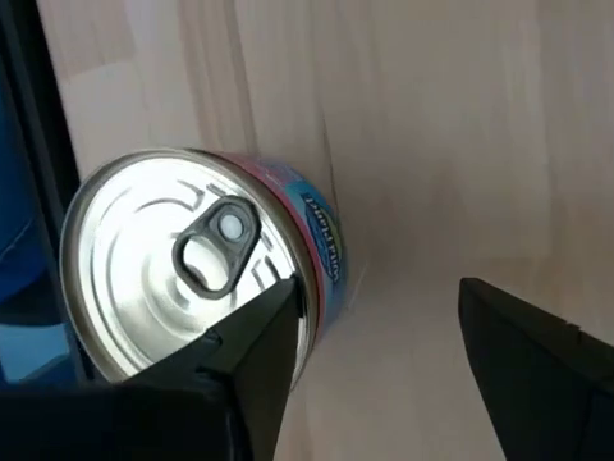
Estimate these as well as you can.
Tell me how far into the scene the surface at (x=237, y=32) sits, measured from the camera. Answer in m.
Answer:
about 0.144 m
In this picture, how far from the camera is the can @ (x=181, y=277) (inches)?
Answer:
about 4.5 in
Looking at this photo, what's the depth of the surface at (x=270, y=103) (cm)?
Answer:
about 14.4 cm
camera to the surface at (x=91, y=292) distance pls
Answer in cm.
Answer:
about 12.9 cm
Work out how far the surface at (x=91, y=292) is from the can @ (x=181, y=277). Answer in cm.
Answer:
about 3.3 cm
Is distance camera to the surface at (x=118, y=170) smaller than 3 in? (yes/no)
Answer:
no
